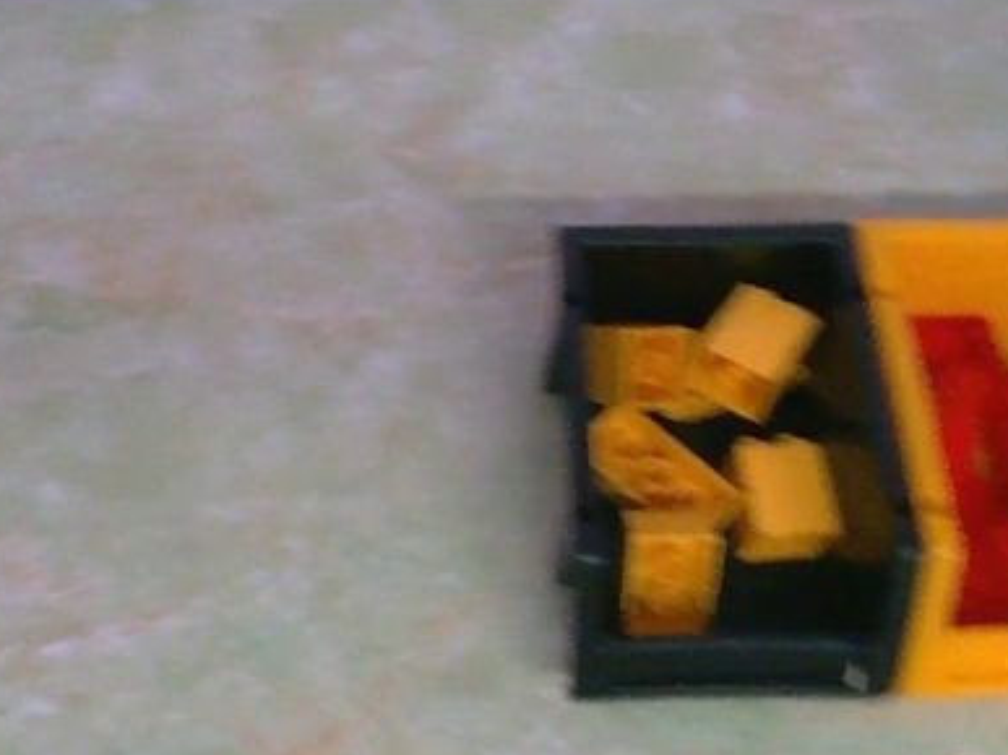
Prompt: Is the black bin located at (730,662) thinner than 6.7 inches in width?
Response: Yes.

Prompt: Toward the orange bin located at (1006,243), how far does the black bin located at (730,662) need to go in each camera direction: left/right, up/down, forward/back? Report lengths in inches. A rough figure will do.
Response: Right: 5 inches, up: 6 inches and forward: 1 inch.

